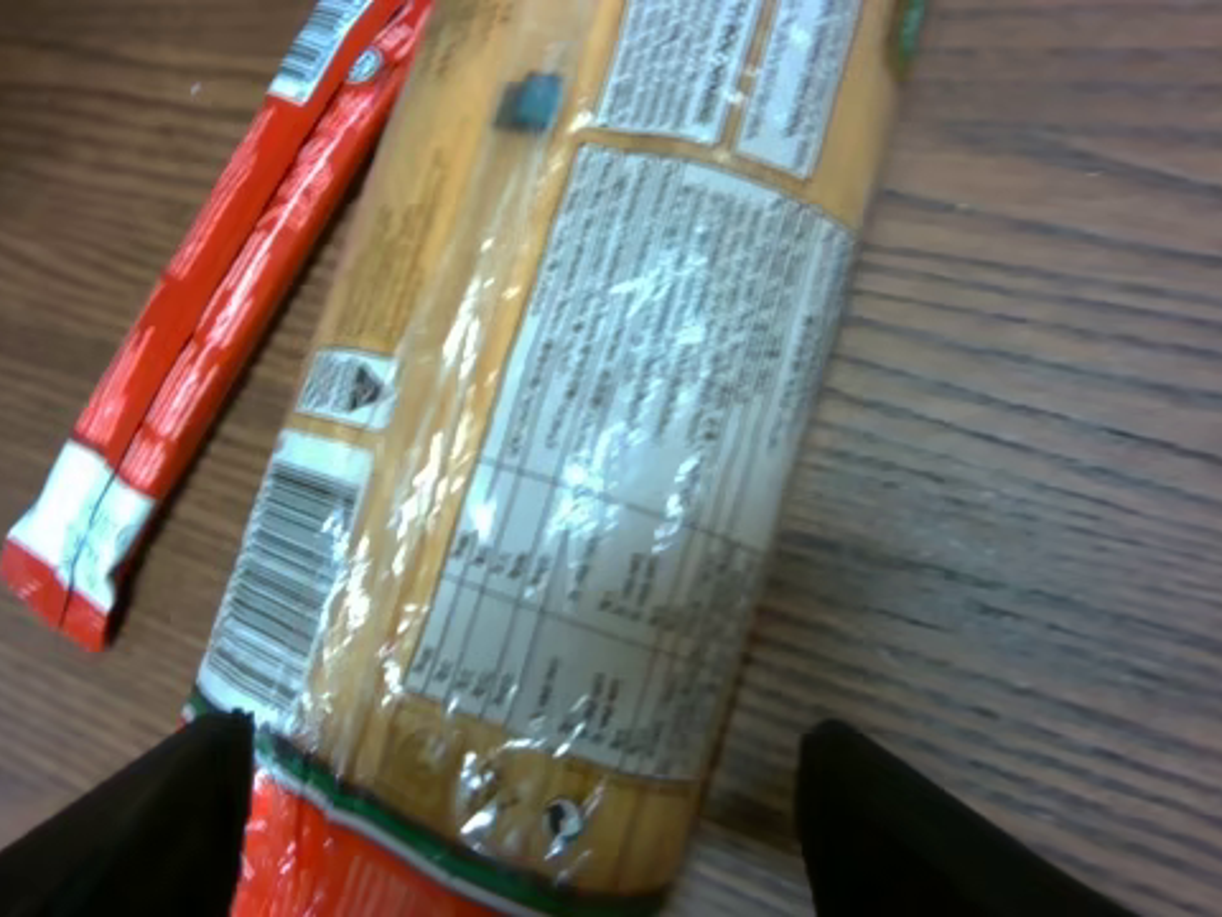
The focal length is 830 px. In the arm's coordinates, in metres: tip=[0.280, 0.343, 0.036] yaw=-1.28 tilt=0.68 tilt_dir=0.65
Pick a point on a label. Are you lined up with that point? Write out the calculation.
Label: at (584, 627)
Spot straight below the gripper: (551, 746)
Offset right in the picture ~ 0.004 m
Offset up in the picture ~ 0.014 m
Picture right, in the arm's axes = (cos(yaw), sin(yaw)) = (cos(-1.28), sin(-1.28)) = (0.287, -0.958)
Picture up, in the arm's axes = (-sin(yaw), cos(yaw)) = (0.958, 0.287)
Move = offset right * picture right + offset up * picture up = 0.004 * (0.287, -0.958) + 0.014 * (0.958, 0.287) = (0.015, 0.000) m
Goal = tip + move = (0.280, 0.343) + (0.015, 0.000) = (0.295, 0.343) m
Distance to move = sqrt(0.015**2 + 0.000**2) = 0.015 m
Lined up (within 0.02 m)? 0.015 < 0.02, so yes
